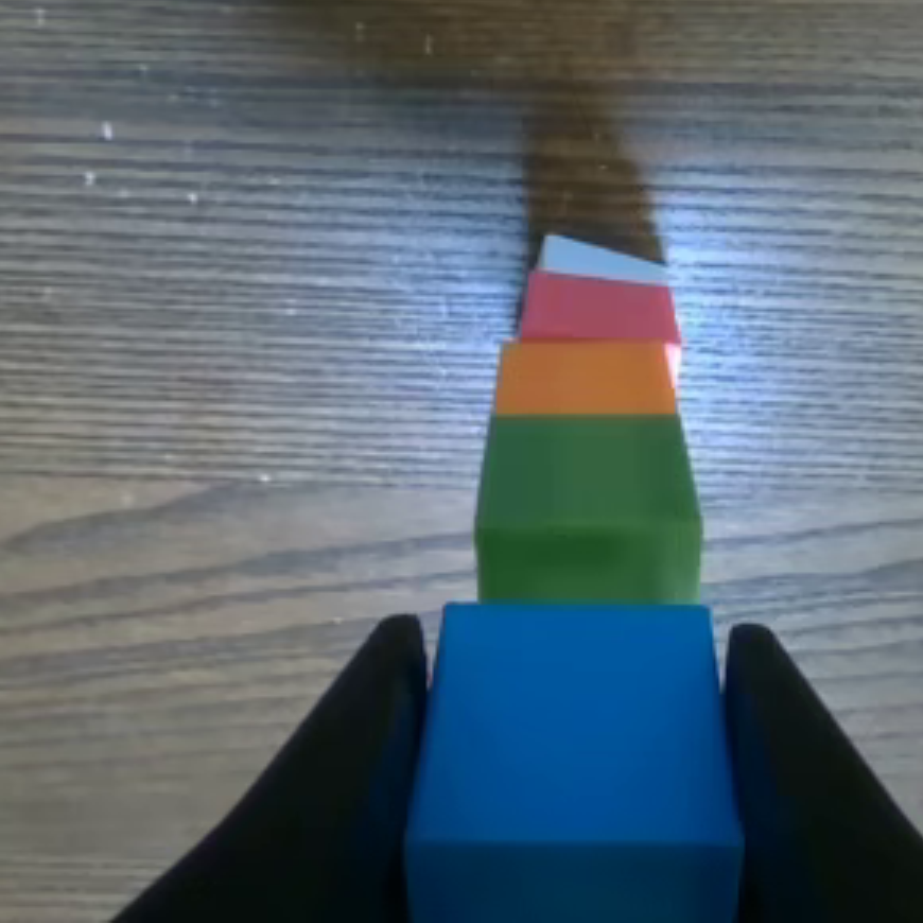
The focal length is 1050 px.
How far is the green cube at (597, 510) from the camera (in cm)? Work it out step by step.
Physical size ~ 2.6 cm
Opposite edges: (479, 510), (698, 510)
Size in the image = 698 - 479 = 219 px
Distance from the camera = focal length * physical size / size in the image = 1050 * 2.6 / 219 = 12.5 cm
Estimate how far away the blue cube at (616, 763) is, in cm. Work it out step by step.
Physical size ~ 2.5 cm
Opposite edges: (418, 763), (727, 763)
Size in the image = 727 - 418 = 309 px
Distance from the camera = focal length * physical size / size in the image = 1050 * 2.5 / 309 = 8.5 cm
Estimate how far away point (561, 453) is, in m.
0.13
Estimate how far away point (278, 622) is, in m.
0.25
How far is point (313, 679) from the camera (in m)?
0.26
